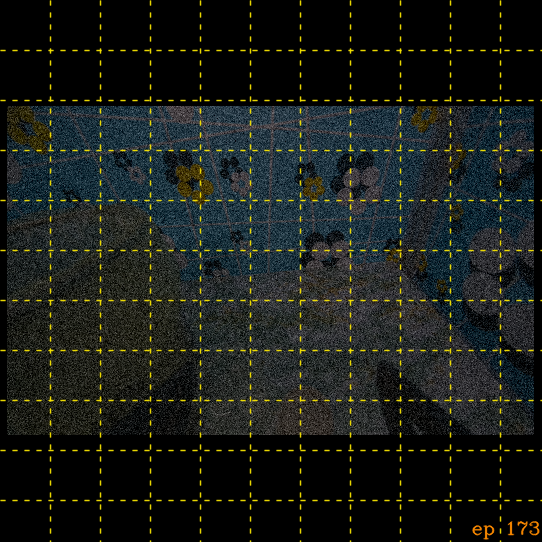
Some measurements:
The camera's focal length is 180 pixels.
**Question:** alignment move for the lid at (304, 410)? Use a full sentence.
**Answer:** To point right at the lid at (304, 410), I need to shift 3 centimeters to the right and 21 centimeters down.

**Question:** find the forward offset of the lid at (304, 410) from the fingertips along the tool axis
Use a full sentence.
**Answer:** In the gripper's forward direction, the gap from the tips to the lid at (304, 410) measures 9 centimeters.

